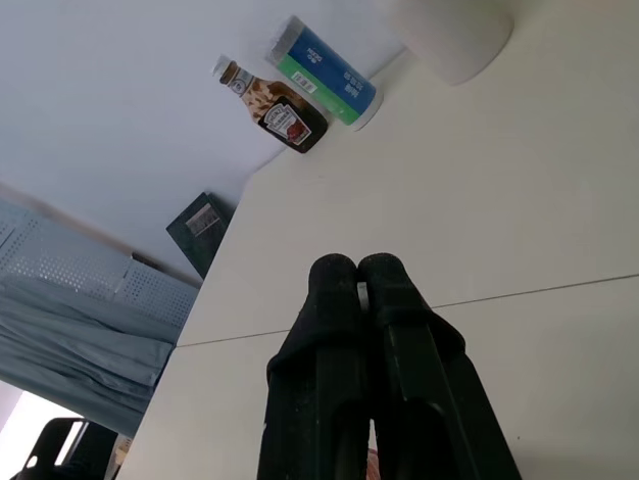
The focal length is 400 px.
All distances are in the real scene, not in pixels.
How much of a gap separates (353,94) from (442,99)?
0.139 metres

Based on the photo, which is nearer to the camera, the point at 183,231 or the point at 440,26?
the point at 440,26

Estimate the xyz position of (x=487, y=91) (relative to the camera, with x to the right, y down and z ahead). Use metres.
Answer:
(0.151, -0.134, 0.362)

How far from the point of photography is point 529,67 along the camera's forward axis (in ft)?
1.092

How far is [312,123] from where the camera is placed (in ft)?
2.128

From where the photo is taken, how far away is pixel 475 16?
36.3cm

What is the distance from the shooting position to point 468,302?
25.9cm

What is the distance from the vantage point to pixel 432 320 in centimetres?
7.1

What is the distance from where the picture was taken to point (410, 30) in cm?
37.4

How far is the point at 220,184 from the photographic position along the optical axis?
3.257 ft

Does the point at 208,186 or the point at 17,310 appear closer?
the point at 208,186

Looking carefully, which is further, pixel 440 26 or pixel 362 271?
pixel 440 26

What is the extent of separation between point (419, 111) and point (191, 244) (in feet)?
3.149

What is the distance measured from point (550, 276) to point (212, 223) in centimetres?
97.0

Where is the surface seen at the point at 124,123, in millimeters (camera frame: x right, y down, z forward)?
(-436, -261, 882)

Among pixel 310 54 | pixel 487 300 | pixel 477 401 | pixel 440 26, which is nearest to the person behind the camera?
pixel 477 401

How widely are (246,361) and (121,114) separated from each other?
668 millimetres

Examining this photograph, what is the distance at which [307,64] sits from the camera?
498mm

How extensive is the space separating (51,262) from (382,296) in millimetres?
1672

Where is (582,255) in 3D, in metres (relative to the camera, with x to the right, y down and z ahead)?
(0.140, 0.008, 0.214)

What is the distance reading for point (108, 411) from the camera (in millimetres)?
1353

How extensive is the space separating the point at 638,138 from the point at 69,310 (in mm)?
1595

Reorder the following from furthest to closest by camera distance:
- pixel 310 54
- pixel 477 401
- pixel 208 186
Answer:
pixel 208 186
pixel 310 54
pixel 477 401
